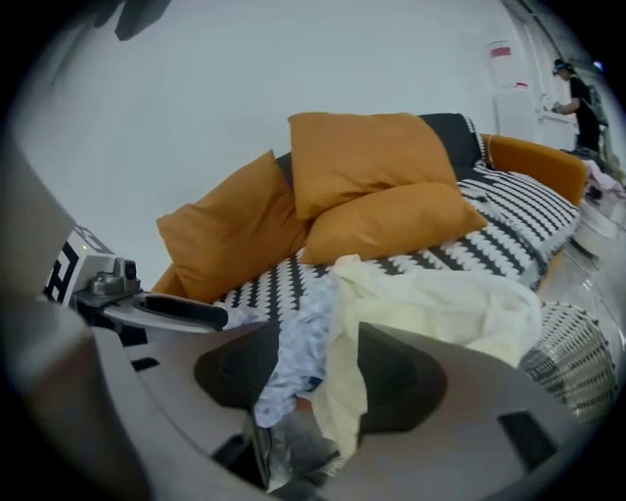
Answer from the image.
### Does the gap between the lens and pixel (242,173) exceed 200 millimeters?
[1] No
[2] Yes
2

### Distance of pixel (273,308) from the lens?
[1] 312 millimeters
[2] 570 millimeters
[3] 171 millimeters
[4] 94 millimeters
1

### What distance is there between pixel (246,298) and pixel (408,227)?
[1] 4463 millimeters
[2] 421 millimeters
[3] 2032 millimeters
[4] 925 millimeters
2

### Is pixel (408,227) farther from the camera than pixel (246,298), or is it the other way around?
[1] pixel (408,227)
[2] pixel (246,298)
2

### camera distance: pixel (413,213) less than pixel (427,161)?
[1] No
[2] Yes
2

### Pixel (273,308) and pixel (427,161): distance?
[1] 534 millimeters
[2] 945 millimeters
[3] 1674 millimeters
1

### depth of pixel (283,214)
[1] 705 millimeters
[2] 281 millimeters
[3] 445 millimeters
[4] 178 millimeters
3

